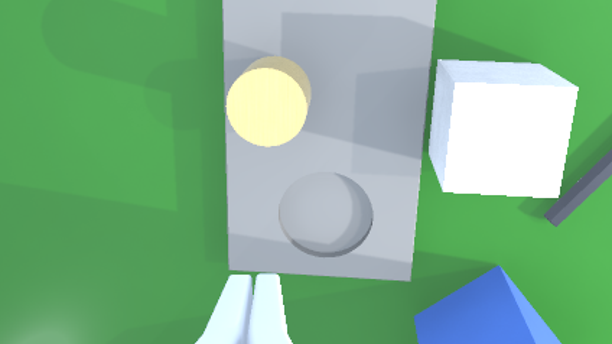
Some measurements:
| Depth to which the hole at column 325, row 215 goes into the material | 4 millimeters |
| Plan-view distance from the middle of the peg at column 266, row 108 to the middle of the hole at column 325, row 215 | 56 millimeters |
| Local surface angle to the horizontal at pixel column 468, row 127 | 0 deg |
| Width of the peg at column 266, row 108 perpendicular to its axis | 28 millimeters |
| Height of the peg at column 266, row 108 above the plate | 23 millimeters |
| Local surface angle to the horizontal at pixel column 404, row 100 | 0 deg |
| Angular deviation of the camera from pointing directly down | 23 deg |
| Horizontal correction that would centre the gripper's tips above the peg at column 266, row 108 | 21 millimeters |
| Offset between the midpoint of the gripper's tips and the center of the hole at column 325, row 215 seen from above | 36 millimeters |
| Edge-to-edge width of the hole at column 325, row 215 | 39 millimeters |
